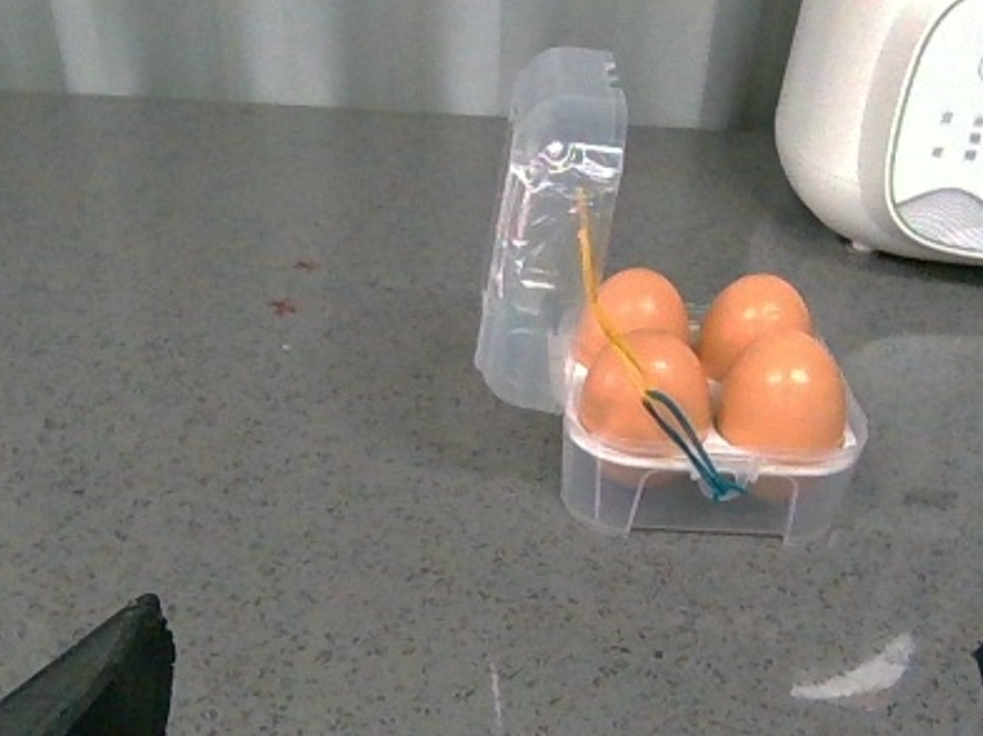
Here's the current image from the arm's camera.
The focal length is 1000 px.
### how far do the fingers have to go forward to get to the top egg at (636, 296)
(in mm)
248 millimetres.

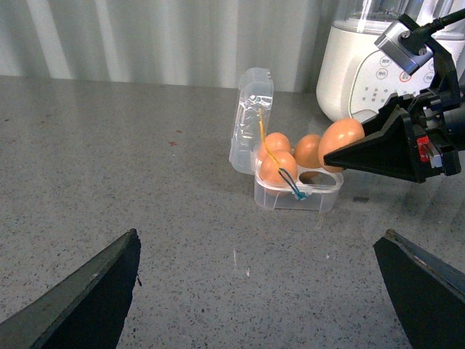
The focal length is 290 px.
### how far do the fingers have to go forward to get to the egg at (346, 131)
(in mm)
192 millimetres.

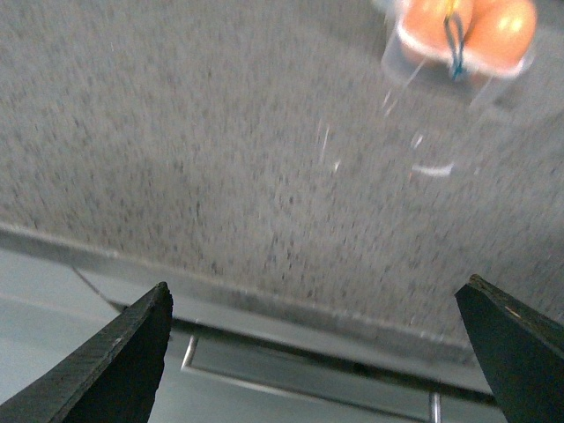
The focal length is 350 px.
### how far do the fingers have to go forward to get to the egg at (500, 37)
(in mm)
181 millimetres.

